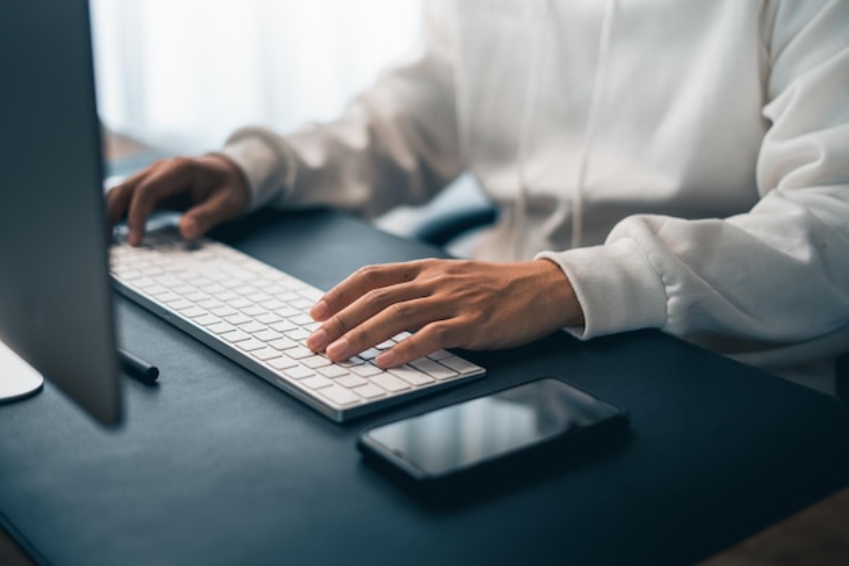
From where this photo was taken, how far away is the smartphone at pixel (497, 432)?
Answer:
~70.8 cm
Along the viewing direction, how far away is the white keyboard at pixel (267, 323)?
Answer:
~83.3 cm
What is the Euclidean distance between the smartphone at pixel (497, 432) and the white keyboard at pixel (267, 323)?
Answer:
~18.2 cm
